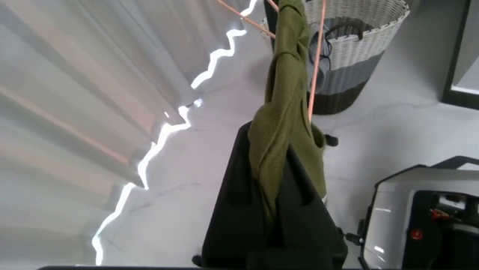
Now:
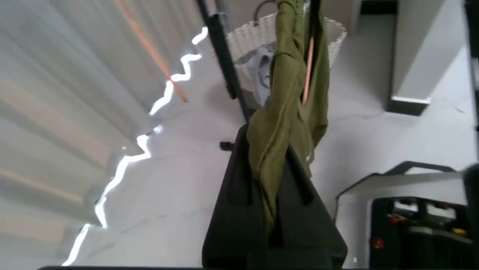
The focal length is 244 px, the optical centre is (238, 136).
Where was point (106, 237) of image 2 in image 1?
[146, 197]
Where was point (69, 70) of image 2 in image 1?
[125, 38]
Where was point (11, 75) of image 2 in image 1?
[77, 40]
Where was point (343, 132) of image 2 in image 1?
[389, 120]
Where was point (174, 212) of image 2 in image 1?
[209, 182]
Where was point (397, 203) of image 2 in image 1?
[441, 198]
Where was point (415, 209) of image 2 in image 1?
[462, 207]
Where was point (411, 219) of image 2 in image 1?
[455, 217]
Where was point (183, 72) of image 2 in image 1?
[228, 47]
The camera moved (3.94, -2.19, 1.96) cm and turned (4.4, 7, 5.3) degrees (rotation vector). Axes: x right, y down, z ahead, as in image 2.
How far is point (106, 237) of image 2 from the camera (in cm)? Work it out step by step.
In image 1: (146, 197)
Lens distortion: small
With the camera's turn undone = (146, 197) rotated by (-4.4, -7, -5.3) degrees = (115, 232)
Disparity in x = 115 - 106 = 9 px, too small to triangulate
Depth by eye ≈ 115.6 cm
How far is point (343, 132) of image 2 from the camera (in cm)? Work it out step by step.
In image 1: (389, 120)
Lens distortion: small
With the camera's turn undone = (389, 120) rotated by (-4.4, -7, -5.3) degrees = (349, 128)
Disparity in x = 349 - 343 = 6 px, too small to triangulate
Depth by eye ≈ 115.2 cm
